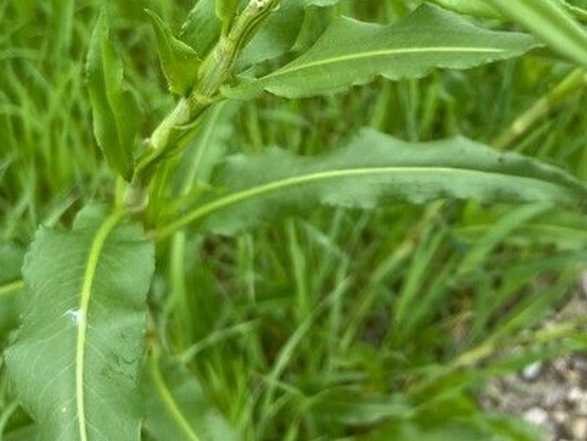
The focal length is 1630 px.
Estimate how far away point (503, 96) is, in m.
0.676
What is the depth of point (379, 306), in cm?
65.7
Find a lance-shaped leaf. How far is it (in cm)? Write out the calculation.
Pixel: (373, 181)
Edges: (158, 233), (571, 177)
Span in pixels = sqrt((571 - 158)^2 + (233 - 177)^2) = 417 px
Real span: about 13.8 cm
Distance from the camera = focal length * real span / span in pixels = 1630 * 13.8 / 417 = 53.9 cm
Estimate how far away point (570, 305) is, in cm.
68.8
